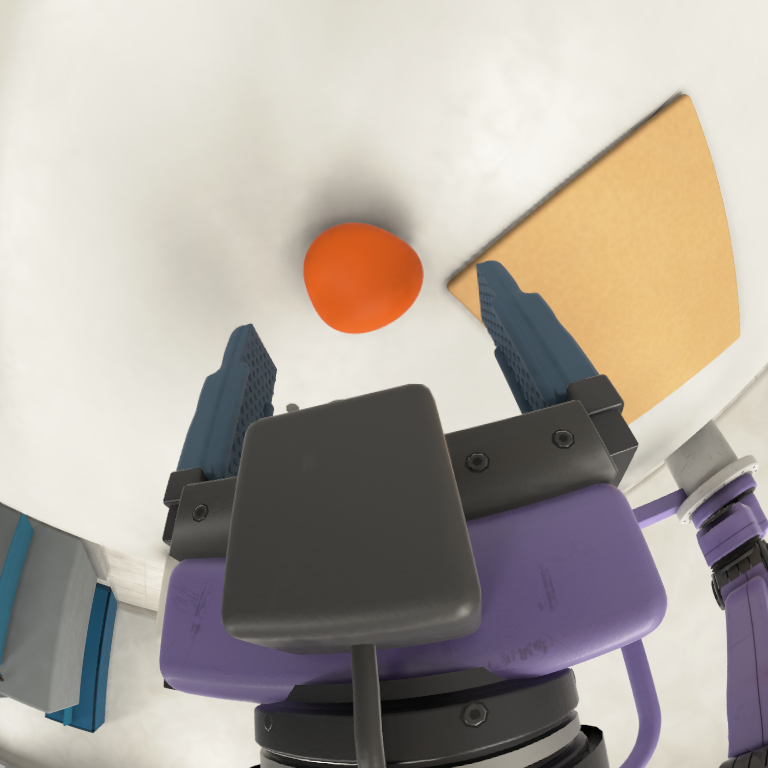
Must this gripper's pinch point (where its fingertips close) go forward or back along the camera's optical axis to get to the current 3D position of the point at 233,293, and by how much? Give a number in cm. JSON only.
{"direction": "forward", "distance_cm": 6.1}

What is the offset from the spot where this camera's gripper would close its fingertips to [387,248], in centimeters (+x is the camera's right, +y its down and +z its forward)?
(0.8, -3.6, 1.4)

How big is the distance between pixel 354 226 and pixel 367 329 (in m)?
0.052

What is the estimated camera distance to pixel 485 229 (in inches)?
8.02

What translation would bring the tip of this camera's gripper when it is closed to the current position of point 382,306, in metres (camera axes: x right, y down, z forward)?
(0.006, -0.008, 0.014)

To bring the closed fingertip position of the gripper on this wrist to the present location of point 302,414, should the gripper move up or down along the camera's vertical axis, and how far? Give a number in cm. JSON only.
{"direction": "down", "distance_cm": 3.2}

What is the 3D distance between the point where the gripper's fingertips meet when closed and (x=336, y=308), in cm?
2.4

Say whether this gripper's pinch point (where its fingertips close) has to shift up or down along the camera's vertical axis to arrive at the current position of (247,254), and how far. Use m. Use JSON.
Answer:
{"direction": "up", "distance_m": 0.048}

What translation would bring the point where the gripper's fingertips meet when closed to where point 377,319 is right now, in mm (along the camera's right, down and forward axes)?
(3, -3, 20)

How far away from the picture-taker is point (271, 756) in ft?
0.123

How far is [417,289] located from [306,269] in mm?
55

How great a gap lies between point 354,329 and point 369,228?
5.1 centimetres

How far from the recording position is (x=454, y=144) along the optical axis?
0.168 m

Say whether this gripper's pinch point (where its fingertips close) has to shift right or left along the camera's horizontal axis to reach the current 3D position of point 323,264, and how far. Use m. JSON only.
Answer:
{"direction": "left", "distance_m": 0.021}

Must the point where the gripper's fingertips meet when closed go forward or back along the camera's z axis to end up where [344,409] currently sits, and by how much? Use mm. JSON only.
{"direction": "back", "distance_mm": 100}

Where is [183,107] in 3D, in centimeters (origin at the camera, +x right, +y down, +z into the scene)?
(-10.2, -14.1, 13.6)

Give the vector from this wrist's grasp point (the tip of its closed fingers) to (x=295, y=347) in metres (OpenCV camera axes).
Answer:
(-0.054, 0.003, 0.095)

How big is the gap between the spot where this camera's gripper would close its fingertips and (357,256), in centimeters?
3.2

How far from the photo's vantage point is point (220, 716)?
381.3 cm

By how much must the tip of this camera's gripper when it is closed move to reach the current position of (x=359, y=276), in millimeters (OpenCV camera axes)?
(-5, -21, 8)
